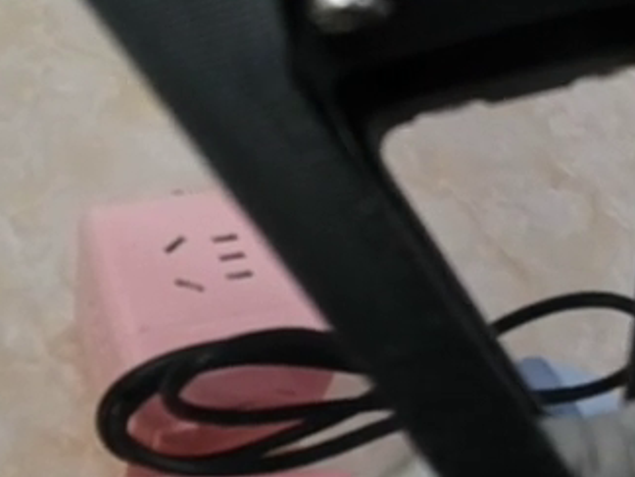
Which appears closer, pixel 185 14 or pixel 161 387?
pixel 185 14

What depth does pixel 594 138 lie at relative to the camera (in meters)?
0.435

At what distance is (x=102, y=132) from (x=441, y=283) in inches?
12.05

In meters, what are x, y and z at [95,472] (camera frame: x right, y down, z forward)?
(-0.066, 0.068, 0.289)

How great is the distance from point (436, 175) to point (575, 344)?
0.288ft

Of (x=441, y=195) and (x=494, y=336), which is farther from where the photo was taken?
(x=441, y=195)

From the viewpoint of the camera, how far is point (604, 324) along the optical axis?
1.215 ft

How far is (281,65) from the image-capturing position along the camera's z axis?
76mm

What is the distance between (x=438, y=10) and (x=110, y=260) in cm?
19.8

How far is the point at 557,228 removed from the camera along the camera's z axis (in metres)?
0.395

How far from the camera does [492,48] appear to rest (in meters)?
0.106

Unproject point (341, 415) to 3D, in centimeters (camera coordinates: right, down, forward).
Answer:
(0.6, 4.6, 25.7)

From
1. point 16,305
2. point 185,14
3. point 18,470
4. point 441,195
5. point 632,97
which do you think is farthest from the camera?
point 632,97

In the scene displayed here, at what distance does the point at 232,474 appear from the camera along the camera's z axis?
232 mm

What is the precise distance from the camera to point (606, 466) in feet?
0.290

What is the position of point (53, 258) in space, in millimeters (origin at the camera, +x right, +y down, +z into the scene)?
(-88, 6, 332)

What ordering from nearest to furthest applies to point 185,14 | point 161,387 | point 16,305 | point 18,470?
point 185,14
point 161,387
point 18,470
point 16,305

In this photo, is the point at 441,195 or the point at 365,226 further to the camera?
the point at 441,195

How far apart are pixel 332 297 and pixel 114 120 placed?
0.308 m

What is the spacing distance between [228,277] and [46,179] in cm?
11.2

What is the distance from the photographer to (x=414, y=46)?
0.085m

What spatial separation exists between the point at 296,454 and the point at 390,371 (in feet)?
0.510

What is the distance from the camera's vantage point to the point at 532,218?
395mm
